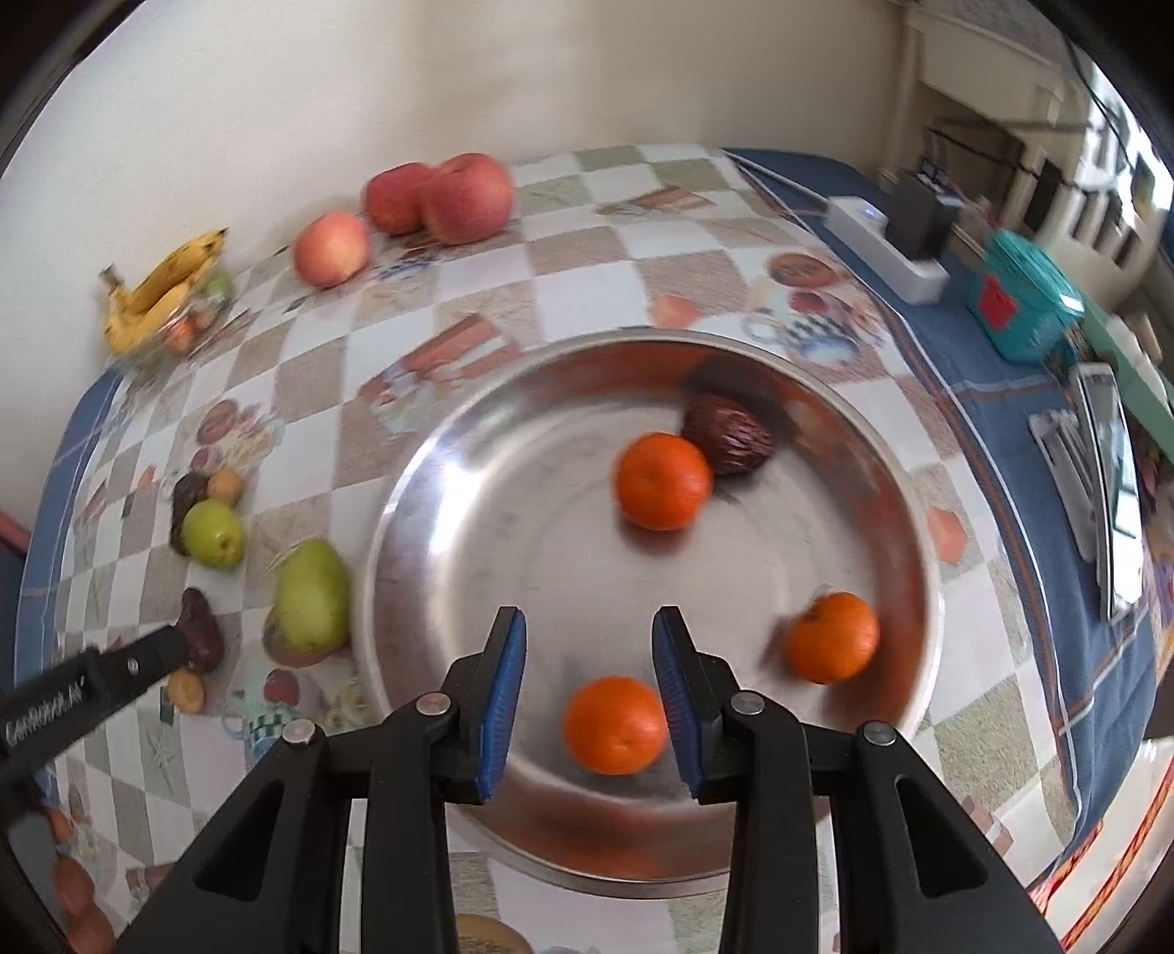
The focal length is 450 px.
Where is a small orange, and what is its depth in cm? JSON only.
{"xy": [662, 481], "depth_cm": 17.1}
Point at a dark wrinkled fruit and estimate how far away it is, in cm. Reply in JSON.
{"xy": [731, 439], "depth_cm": 18.1}
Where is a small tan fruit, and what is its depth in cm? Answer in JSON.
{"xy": [226, 485], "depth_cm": 21.4}
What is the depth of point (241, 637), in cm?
18.9
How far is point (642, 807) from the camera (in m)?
0.144
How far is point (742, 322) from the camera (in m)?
0.240
